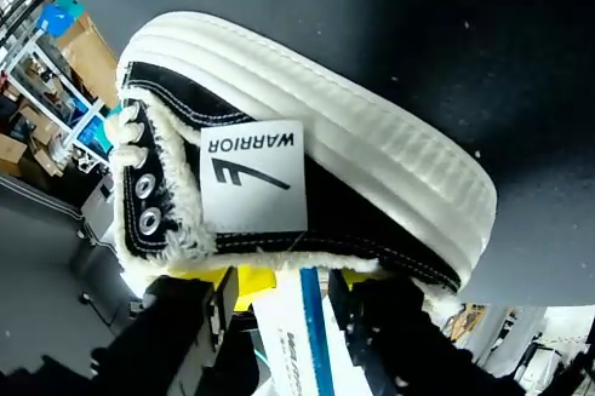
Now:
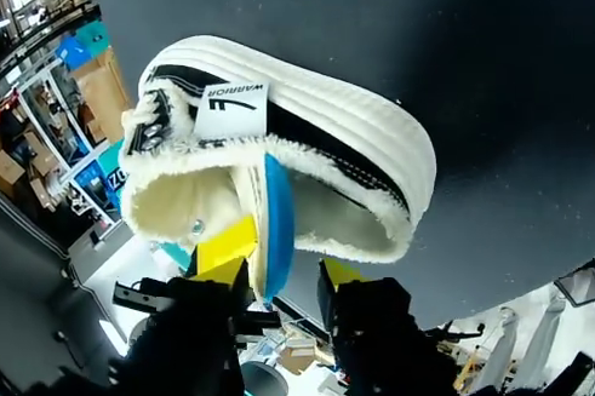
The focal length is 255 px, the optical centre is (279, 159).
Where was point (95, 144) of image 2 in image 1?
[92, 100]
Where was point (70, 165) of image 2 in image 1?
[71, 126]
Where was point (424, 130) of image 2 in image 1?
[485, 180]
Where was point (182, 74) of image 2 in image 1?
[168, 83]
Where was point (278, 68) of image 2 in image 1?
[300, 78]
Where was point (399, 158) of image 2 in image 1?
[456, 232]
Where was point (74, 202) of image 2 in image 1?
[80, 162]
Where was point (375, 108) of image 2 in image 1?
[437, 161]
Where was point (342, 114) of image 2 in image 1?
[398, 175]
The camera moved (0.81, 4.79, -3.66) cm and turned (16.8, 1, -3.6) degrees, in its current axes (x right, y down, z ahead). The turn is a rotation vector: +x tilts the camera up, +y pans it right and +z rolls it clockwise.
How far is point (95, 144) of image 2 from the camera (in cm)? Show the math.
Match in image 1: (92, 100)
Lens distortion: too large to triangulate
Depth by eye ~ 232.6 cm
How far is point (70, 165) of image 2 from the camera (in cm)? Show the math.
Match in image 1: (71, 126)
Lens distortion: too large to triangulate
Depth by eye ~ 215.4 cm
